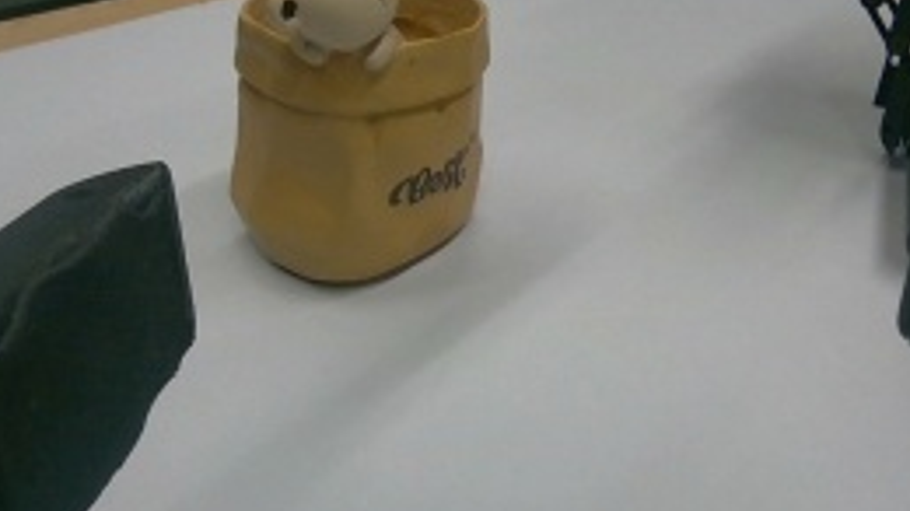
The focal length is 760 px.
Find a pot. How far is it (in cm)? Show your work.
Position in the image: (355, 145)
Edges: (241, 100), (482, 106)
Size in pixels = √((482 − 241)² + (106 − 100)²) = 241 px
Real size ≈ 7.4 cm
Distance = focal length × real size / size in pixels = 760 × 7.4 / 241 = 23.3 cm
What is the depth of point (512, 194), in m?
0.297
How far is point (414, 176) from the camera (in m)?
0.231
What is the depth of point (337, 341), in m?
0.222
